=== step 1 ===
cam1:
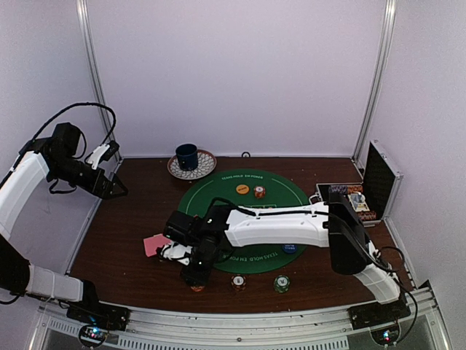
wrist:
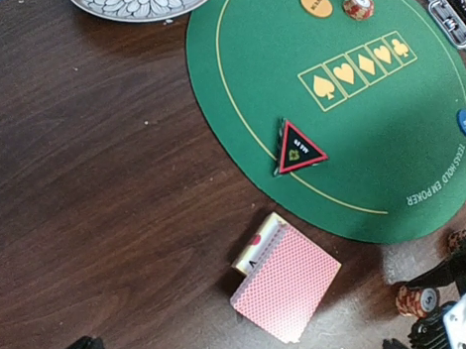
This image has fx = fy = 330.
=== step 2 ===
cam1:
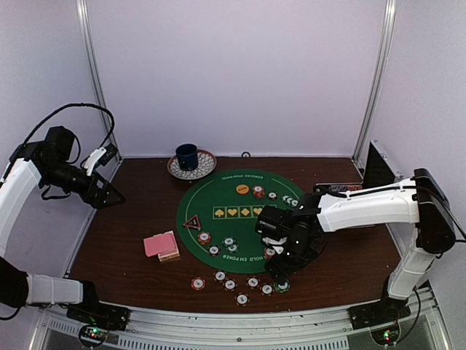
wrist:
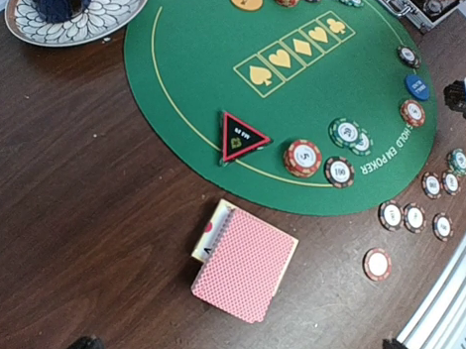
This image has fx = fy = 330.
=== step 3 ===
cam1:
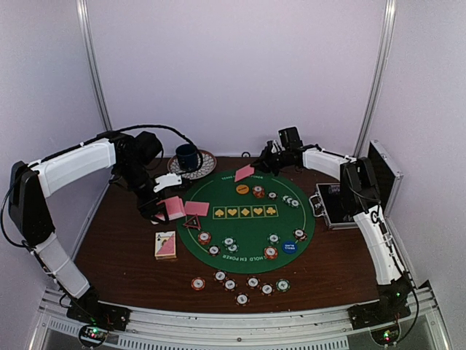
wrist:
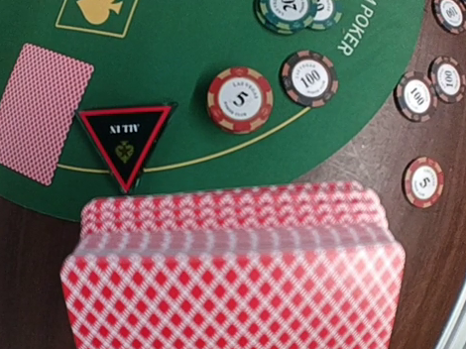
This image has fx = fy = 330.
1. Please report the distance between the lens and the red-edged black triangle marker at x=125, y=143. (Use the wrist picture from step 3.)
The red-edged black triangle marker at x=125, y=143 sits 202 millimetres from the camera.
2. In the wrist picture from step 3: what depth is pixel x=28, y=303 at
Measured from the camera, pixel x=28, y=303 is 214 millimetres away.
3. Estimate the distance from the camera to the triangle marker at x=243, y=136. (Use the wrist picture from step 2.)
By my estimate, the triangle marker at x=243, y=136 is 371 millimetres from the camera.
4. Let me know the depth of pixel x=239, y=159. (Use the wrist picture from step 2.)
The depth of pixel x=239, y=159 is 372 millimetres.
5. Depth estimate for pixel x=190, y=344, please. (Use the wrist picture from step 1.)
The range from the camera to pixel x=190, y=344 is 289 millimetres.
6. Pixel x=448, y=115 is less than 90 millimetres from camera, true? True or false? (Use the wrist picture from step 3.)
False.
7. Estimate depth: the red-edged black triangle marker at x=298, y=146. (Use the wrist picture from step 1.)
The depth of the red-edged black triangle marker at x=298, y=146 is 353 millimetres.
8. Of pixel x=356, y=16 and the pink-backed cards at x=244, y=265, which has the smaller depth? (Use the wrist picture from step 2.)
Pixel x=356, y=16 and the pink-backed cards at x=244, y=265 differ in depth, and the closer of them is the pink-backed cards at x=244, y=265.
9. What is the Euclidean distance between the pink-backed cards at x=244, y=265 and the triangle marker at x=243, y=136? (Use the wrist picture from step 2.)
The triangle marker at x=243, y=136 lies at a distance from the pink-backed cards at x=244, y=265 of about 145 millimetres.
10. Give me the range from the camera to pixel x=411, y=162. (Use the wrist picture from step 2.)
Relative to the camera, pixel x=411, y=162 sits at a depth of 421 millimetres.
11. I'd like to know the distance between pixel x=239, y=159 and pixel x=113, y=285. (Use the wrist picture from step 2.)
Pixel x=239, y=159 and pixel x=113, y=285 are 191 millimetres apart.
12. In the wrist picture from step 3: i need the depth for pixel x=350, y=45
The estimated depth of pixel x=350, y=45 from the camera is 221 millimetres.
